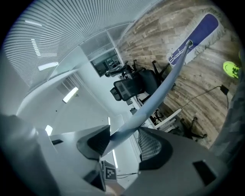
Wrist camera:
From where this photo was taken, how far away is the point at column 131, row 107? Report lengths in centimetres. 576.5 centimetres
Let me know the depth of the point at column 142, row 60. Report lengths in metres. 1.553 metres
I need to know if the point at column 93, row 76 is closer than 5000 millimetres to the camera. Yes
